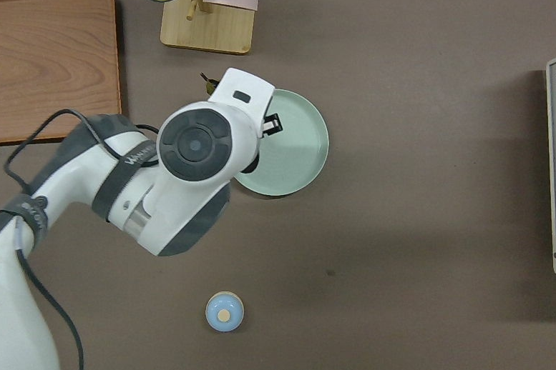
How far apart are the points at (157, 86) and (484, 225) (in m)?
0.618
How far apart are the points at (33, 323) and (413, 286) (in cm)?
64.6
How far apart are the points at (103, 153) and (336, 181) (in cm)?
47.5
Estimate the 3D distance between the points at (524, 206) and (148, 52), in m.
0.709
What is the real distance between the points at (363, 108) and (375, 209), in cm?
17.8
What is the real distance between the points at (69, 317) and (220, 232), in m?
0.297
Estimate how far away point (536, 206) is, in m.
0.847
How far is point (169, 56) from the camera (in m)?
0.875
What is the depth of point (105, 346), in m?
0.823
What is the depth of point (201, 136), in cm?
44.3
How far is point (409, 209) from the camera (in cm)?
84.7
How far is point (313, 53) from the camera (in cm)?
87.6
